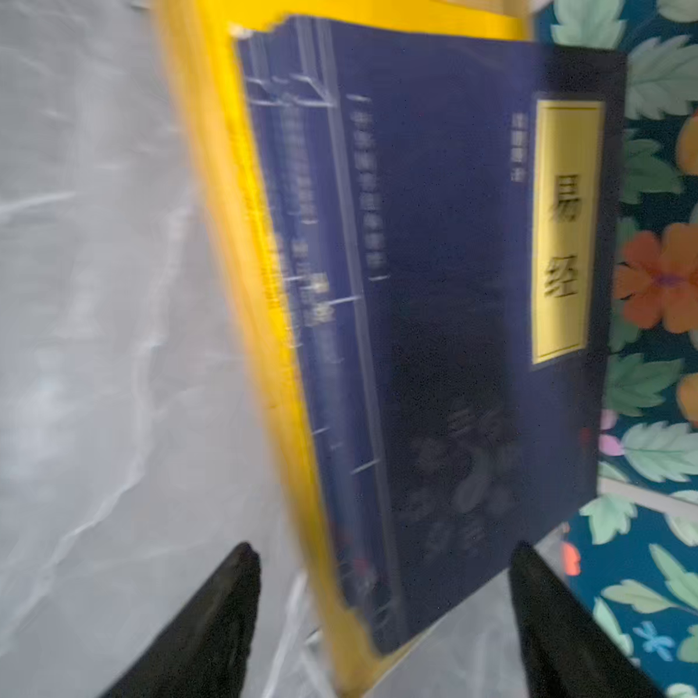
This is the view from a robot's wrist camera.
**In the image, should the yellow book at pixel (197, 25) move up or down to reach the navy book at pixel (453, 141)?**
down

**Moving the navy book at pixel (453, 141) horizontally to reach the yellow title label: right or left?**
right

**Seen from the wrist camera, is moving the yellow book at pixel (197, 25) toward the yellow title label a move to the right or to the left?**
right

**The gripper should line up with the yellow title label. Does that mean moving down or up in the image?**
up

**Moving the gripper 0.2 m ahead, are its fingertips carried past the navy book at pixel (453, 141)?**
Yes.

